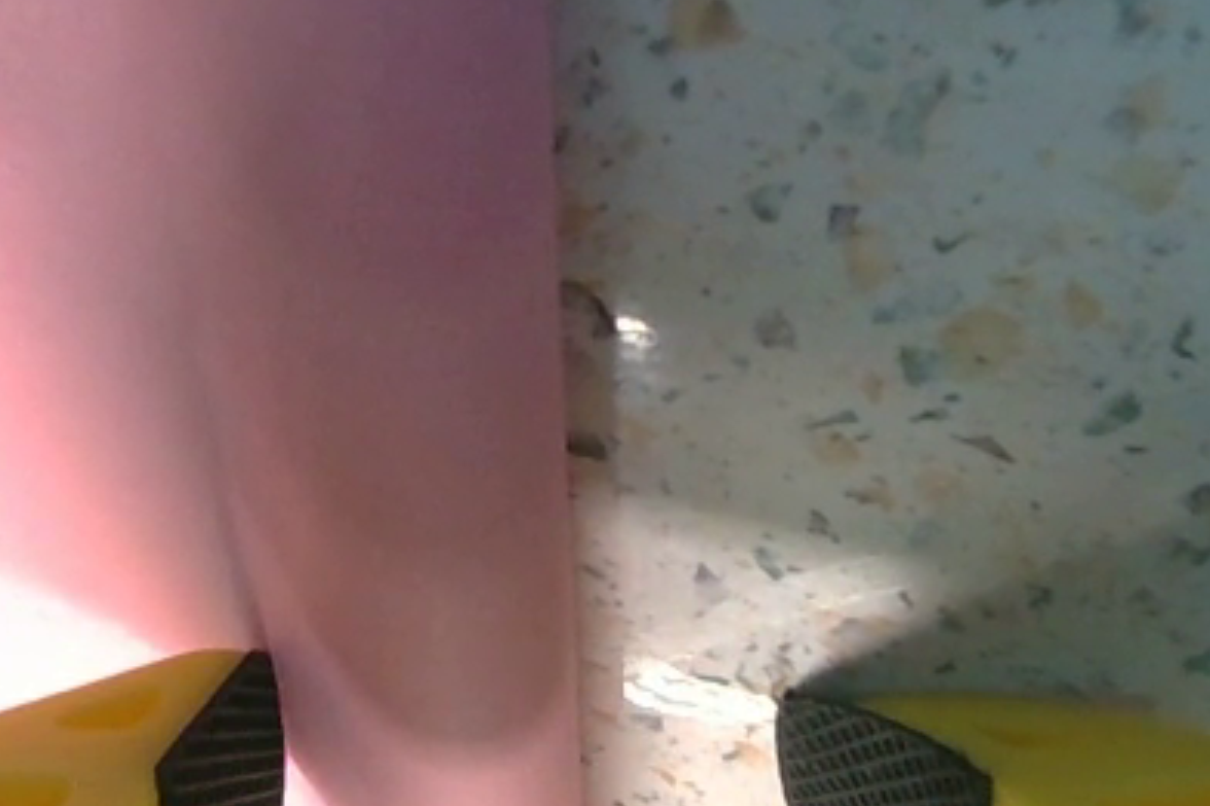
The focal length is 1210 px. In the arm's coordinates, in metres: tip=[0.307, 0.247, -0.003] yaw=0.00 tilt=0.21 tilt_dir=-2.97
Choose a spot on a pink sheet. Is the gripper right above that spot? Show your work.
Pink sheet: pixel (60, 254)
Going straight down, the gripper lands at: (571, 708)
Error right in the picture: about -0.033 m
Error up in the picture: about 0.038 m
Picture right, in the arm's axes = (cos(yaw), sin(yaw)) = (cos(0.00), sin(0.00)) = (1.000, 0.000)
Picture up, in the arm's axes = (-sin(yaw), cos(yaw)) = (0.000, 1.000)
Move = error right * picture right + error up * picture up = -0.033 * (1.000, 0.000) + 0.038 * (0.000, 1.000) = (-0.033, 0.038) m
Goal = tip + move = (0.307, 0.247) + (-0.033, 0.038) = (0.274, 0.285) m
Distance to move = sqrt((-0.033)^2 + 0.038^2) = 0.050 m
Lined up (within 0.02 m)? 0.050 >= 0.02, so no
